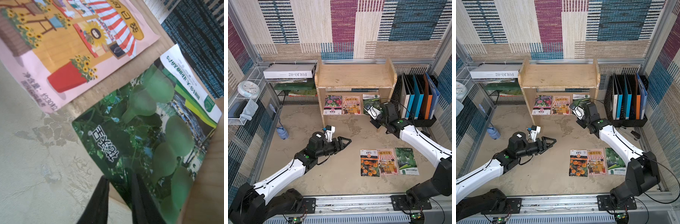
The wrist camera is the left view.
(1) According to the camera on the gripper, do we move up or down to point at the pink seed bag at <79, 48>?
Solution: Up.
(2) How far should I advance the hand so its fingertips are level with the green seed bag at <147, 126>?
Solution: 1.6 in.
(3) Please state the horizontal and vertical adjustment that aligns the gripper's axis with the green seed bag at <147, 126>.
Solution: 1.0 in right; 0.8 in up.
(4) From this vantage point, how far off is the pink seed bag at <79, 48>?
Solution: 4.4 in.
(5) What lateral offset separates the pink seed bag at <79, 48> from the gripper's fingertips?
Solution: 1.5 in left.
